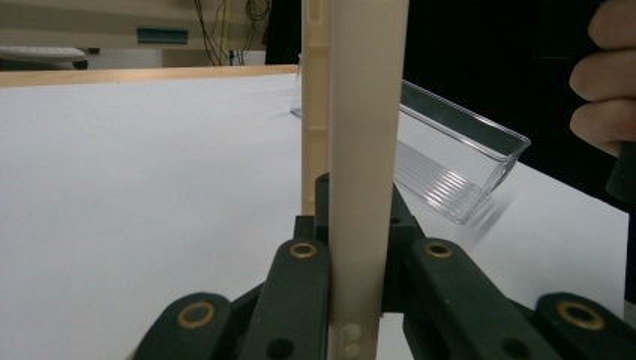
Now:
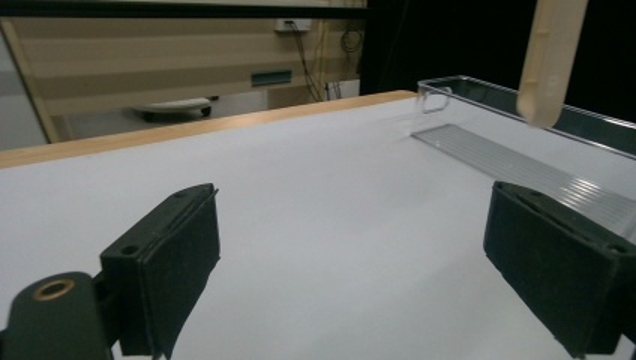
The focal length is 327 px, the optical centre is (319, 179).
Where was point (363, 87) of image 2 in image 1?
[268, 60]
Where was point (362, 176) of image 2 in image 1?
[224, 151]
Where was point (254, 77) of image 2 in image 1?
[140, 31]
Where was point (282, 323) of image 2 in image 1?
[63, 335]
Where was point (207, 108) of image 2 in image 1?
[83, 62]
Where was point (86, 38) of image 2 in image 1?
out of view
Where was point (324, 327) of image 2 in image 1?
[124, 335]
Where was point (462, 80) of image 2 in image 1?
hidden
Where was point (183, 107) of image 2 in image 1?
[49, 57]
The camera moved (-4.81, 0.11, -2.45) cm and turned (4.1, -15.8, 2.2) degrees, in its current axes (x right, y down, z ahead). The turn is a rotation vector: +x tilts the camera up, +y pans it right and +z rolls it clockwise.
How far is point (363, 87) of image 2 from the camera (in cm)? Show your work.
In image 1: (268, 60)
Lens distortion: small
Corrected for the turn = (268, 60) rotated by (-4.1, 15.8, -2.2) degrees = (355, 87)
Shift in x = 355 - 363 = -8 px, too small to triangulate
Estimated depth ≈ 158.5 cm
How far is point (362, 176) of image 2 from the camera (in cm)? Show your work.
In image 1: (224, 151)
Lens distortion: small
Corrected for the turn = (224, 151) rotated by (-4.1, 15.8, -2.2) degrees = (316, 177)
Shift in x = 316 - 362 = -46 px
Pixels from centre = 316 - 319 = -3 px
Depth = (focal length * move right - pixels from centre * move ahead) / shift = (327 * (-4.81) - (-3) * (-2.45)) / (-46) = (-1572.87 - 7.35) / (-46) = -1580.22 / (-46) = 34.4 cm
